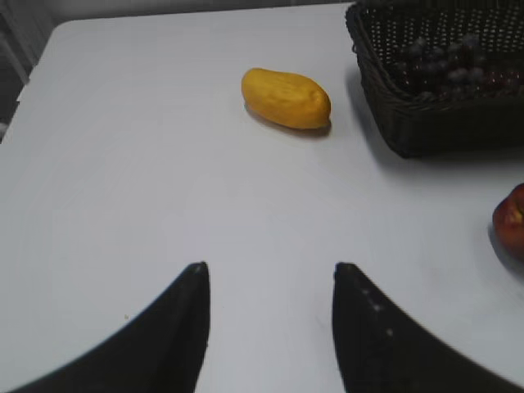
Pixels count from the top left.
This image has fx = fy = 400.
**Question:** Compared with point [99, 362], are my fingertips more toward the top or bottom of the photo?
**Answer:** Top

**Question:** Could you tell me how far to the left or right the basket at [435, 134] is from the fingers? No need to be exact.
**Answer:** Right by 17 centimeters

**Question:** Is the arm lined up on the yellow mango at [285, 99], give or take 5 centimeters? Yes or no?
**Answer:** Yes

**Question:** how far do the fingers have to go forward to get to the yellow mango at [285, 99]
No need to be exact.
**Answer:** ~36 centimeters

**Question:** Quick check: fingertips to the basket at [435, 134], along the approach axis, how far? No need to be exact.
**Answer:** ~30 centimeters

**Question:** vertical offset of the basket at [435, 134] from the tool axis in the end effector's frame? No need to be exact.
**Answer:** Down by 3 centimeters

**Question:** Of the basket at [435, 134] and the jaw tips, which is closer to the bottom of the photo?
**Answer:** The jaw tips

